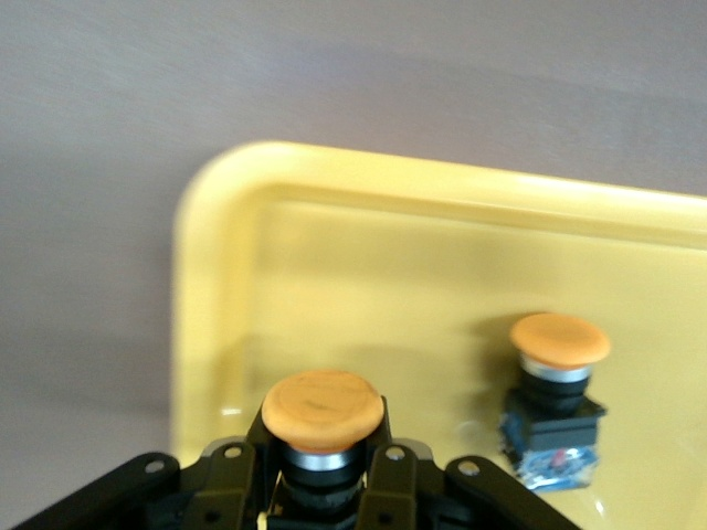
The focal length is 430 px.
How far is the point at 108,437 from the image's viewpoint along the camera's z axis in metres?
0.204

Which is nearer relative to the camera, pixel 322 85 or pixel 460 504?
pixel 460 504

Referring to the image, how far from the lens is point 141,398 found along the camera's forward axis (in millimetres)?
200

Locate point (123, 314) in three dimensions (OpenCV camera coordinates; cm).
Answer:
(-10.4, 2.1, 18.9)

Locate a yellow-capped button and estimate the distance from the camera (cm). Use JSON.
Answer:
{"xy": [324, 411], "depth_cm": 13.8}

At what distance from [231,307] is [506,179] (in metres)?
0.122

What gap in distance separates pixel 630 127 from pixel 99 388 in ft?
0.877

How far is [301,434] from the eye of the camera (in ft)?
0.423

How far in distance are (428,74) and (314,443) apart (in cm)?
14.6

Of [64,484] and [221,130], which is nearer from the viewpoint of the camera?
[221,130]

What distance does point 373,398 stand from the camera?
14.2 centimetres

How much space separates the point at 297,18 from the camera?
16.5 centimetres

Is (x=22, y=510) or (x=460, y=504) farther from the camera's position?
(x=22, y=510)

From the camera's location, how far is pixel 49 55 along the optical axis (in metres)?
0.161

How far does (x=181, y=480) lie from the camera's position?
0.112 metres

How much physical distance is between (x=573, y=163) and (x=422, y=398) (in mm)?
130

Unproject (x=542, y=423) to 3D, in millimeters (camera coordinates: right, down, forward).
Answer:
(81, 68, 185)

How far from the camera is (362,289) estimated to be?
196 millimetres
